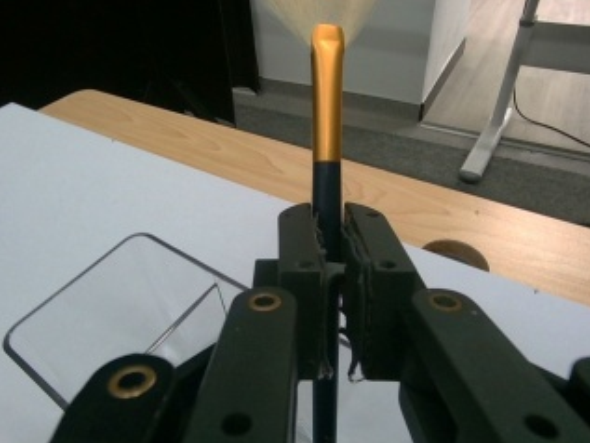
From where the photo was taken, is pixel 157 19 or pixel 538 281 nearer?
pixel 538 281

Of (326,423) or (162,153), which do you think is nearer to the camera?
(326,423)

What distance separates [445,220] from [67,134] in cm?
39.0

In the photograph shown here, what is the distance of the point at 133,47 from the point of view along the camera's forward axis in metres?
1.22

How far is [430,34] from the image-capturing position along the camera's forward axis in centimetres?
143.1

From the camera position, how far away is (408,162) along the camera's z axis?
1.47m

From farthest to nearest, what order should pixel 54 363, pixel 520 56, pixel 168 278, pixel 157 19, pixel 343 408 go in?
pixel 520 56, pixel 157 19, pixel 343 408, pixel 168 278, pixel 54 363

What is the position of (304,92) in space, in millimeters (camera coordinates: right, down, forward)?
(42, -583, 1823)

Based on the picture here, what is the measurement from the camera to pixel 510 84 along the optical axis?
1.41 meters

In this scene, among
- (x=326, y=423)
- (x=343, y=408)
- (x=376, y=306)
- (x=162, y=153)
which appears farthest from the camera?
(x=162, y=153)

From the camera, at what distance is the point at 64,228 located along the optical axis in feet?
1.05

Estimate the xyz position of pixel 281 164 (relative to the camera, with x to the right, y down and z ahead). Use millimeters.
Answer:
(-13, -56, 401)

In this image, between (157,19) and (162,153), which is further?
(157,19)

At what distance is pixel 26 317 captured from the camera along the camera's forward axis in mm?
134

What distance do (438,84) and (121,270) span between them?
1.83 metres

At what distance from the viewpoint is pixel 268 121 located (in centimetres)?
173.2

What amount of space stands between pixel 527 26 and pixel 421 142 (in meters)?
0.49

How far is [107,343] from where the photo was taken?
16.3 cm

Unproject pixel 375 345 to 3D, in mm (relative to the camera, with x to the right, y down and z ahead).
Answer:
(15, 23, 76)

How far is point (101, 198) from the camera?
1.139 feet

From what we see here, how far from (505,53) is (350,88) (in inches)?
37.55

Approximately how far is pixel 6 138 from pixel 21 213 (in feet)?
0.48

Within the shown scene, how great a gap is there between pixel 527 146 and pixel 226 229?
1.50 meters
